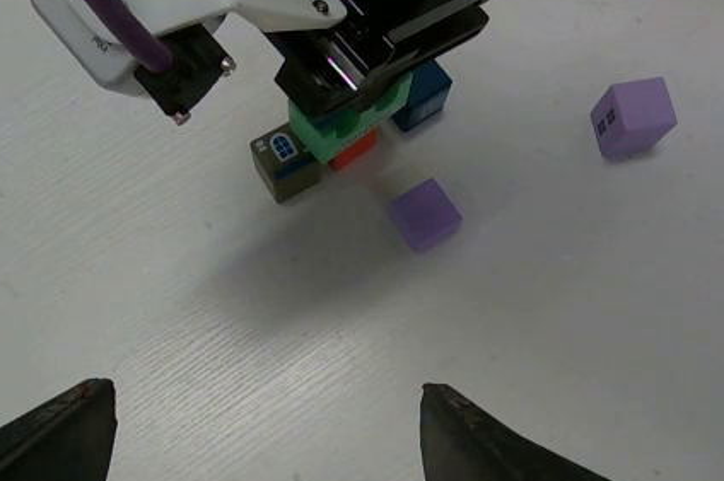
<question>Seen from the camera, does reaching the green block at <328, 140> from its right put the hand between the purple cube at <632, 118> and the green block at <328, 140>?</question>
<answer>yes</answer>
<question>From the viewpoint of someone looking back toward the camera, is the purple cube at <632, 118> right of the green block at <328, 140>?</question>
<answer>no</answer>
<question>Would shifting the gripper slightly leftward, as seen by the camera, bring it nearer to the red block at <362, 145>?</question>
<answer>no</answer>
